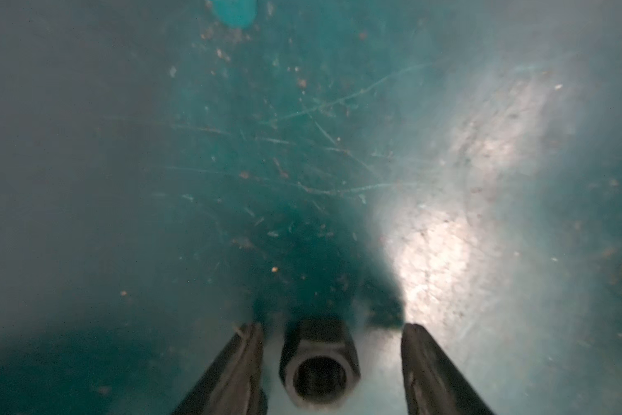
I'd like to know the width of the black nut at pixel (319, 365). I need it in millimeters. about 25 mm
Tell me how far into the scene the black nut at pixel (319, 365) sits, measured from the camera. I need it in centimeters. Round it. about 10 cm
